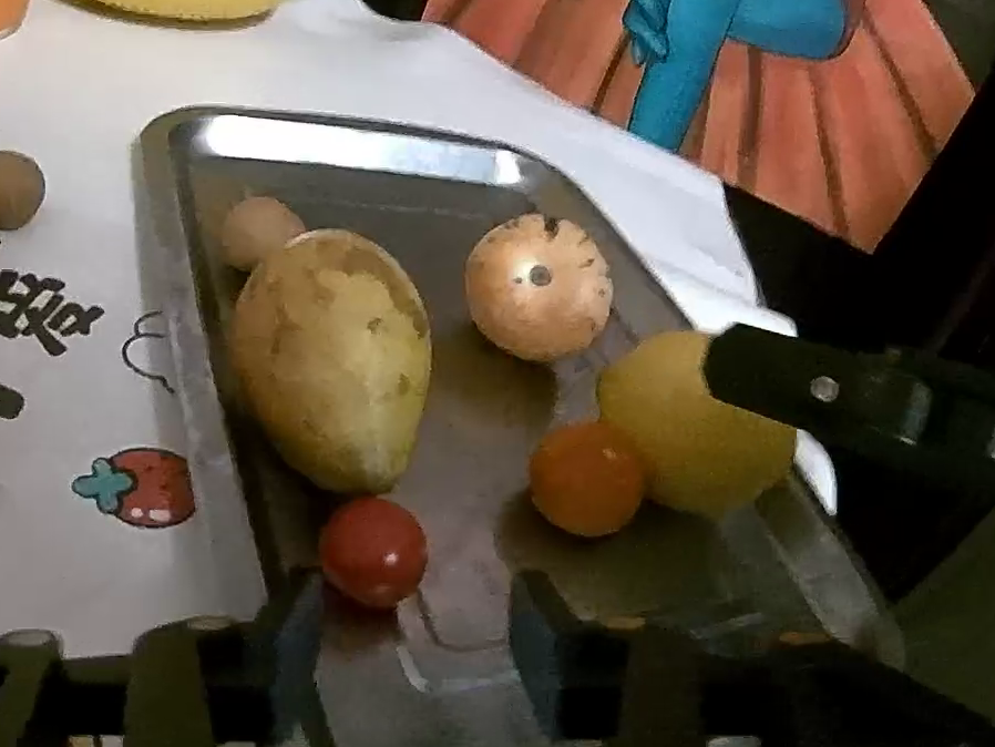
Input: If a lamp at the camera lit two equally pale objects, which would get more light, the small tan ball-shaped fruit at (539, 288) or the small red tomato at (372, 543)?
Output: The small red tomato.
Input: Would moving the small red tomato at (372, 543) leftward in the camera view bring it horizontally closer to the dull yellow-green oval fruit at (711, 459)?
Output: No.
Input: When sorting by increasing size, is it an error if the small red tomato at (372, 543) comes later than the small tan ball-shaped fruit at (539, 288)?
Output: Yes.
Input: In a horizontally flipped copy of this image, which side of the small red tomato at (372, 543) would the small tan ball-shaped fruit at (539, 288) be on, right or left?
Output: Left.
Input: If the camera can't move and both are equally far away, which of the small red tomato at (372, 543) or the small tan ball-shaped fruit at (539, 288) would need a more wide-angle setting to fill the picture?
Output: The small tan ball-shaped fruit.
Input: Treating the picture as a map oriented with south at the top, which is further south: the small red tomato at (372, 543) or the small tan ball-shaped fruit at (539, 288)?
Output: The small tan ball-shaped fruit.
